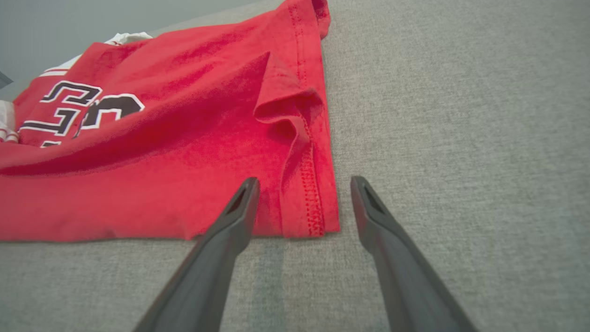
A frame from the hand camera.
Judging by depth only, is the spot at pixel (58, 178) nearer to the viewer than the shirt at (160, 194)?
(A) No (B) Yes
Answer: A
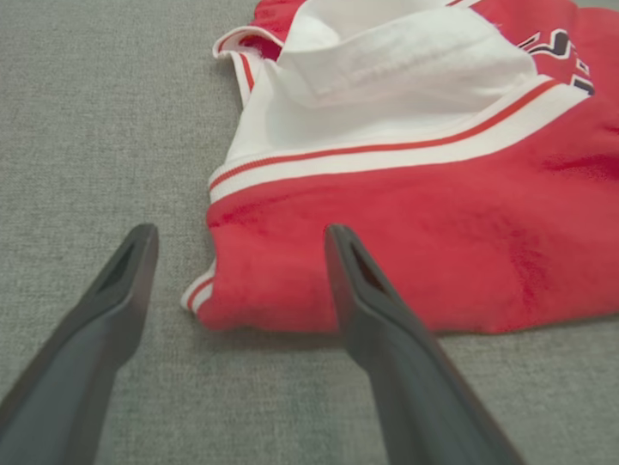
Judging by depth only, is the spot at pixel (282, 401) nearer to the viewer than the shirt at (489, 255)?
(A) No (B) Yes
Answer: B
